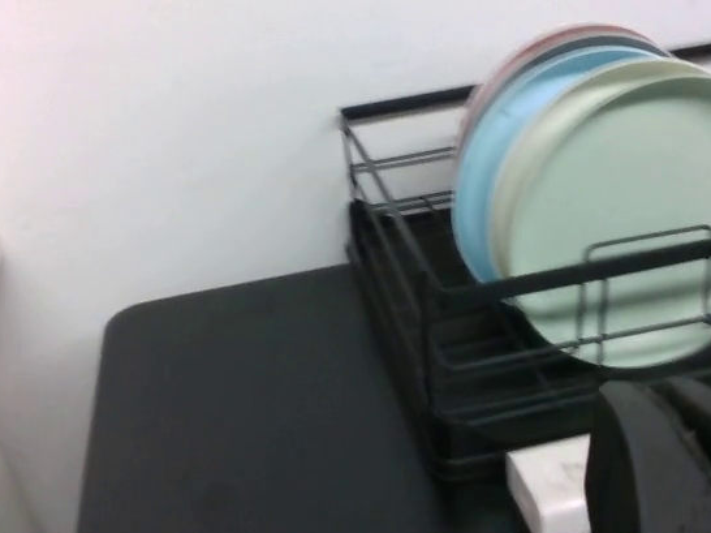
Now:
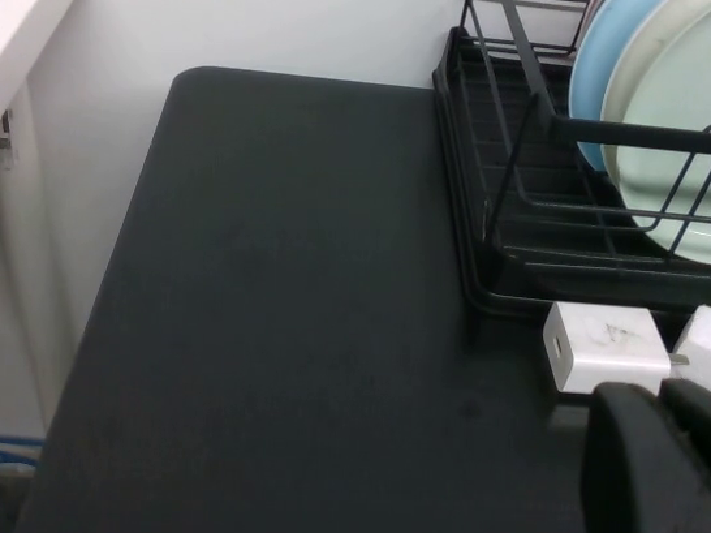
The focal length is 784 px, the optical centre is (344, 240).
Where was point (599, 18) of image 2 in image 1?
[464, 173]
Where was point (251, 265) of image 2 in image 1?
[213, 505]
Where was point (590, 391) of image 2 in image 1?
out of view
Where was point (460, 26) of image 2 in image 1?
[354, 199]
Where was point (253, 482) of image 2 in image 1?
out of view
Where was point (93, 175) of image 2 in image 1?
[51, 436]
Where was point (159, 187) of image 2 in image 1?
[107, 449]
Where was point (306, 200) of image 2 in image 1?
[253, 416]
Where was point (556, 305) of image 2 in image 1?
[509, 458]
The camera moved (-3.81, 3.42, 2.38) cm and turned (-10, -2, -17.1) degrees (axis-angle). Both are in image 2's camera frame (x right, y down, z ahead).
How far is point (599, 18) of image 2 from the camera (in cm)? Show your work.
Same point in image 1: (464, 173)
Lens distortion: small
Corrected for the turn = (464, 173) rotated by (10, 2, 17.1) degrees = (531, 77)
Parallax in x = 531 − 599 = -68 px
Pixels from centre = 531 − 344 = 187 px
Depth = (focal length × move right − pixels from centre × move ahead) ÷ parallax = (784 × (-3.81) − 187 × 2.38) ÷ (-68) = (-2987.04 − 445.06) ÷ (-68) = -3432.1 ÷ (-68) = 50.5 cm
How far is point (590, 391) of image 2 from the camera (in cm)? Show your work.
Same point in image 1: out of view, so can't triangulate
Estimated depth ≈ 43.0 cm
